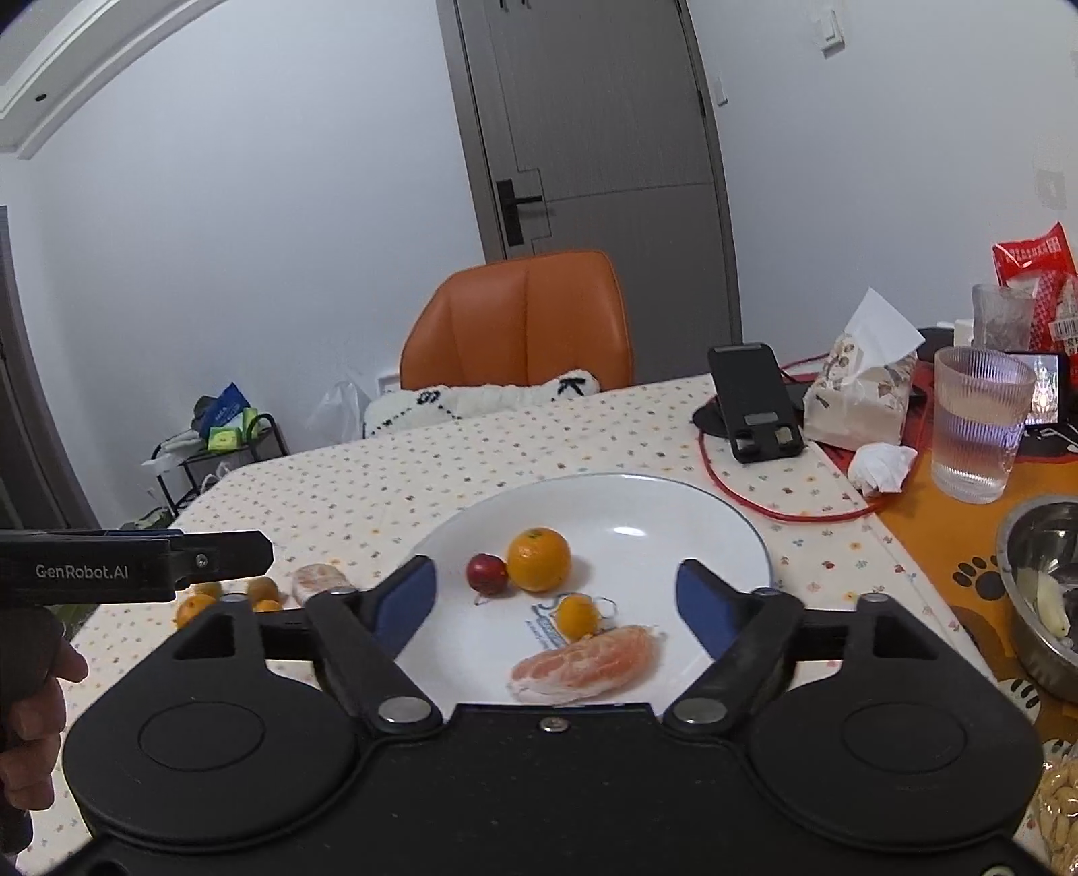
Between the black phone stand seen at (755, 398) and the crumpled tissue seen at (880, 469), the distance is 14.5 centimetres.
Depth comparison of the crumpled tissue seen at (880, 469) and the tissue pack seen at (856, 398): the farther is the tissue pack.
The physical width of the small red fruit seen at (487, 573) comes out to 2.6 centimetres.
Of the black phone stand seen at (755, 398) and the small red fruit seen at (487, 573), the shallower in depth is the small red fruit.
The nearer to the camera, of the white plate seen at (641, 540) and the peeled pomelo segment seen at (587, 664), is the peeled pomelo segment.
